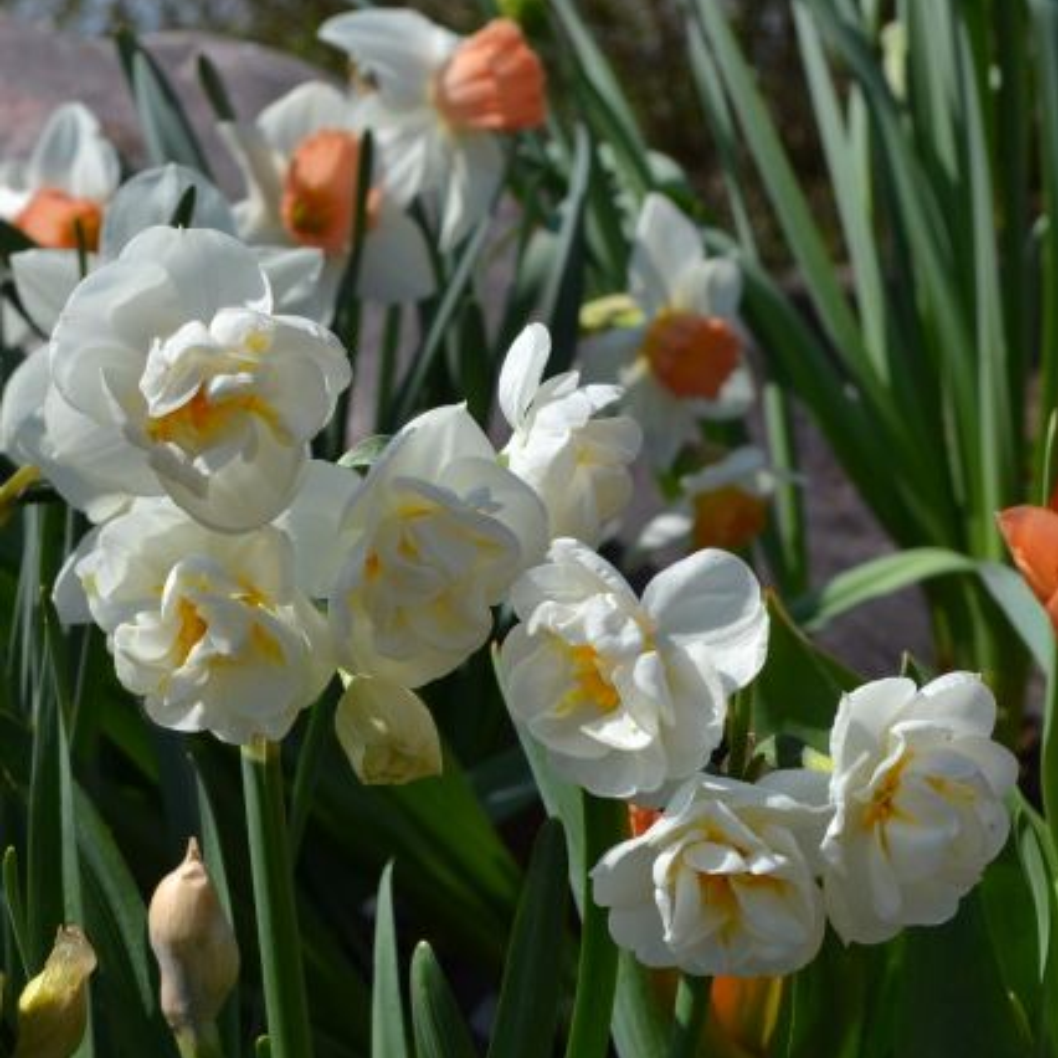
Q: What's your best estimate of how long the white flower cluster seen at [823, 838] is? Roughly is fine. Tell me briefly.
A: Somewhere around 7 cm.
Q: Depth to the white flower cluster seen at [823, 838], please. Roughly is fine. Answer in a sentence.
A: The depth is 54 cm.
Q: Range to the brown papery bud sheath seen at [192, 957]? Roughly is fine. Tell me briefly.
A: Maybe 59 cm.
